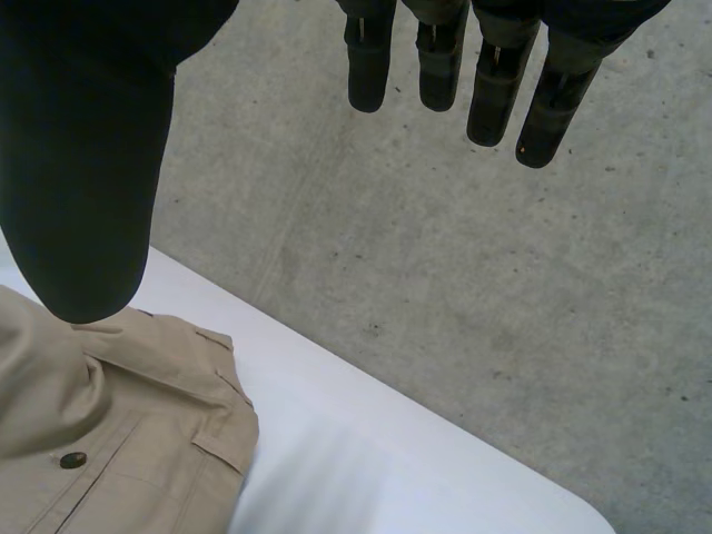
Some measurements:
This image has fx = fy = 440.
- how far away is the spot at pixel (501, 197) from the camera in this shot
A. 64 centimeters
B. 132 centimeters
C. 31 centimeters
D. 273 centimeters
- A
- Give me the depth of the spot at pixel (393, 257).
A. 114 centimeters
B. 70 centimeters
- B
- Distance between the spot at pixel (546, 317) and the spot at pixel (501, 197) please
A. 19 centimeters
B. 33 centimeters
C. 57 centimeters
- A
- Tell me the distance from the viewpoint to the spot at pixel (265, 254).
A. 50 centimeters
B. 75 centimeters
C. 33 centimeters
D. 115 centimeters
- B
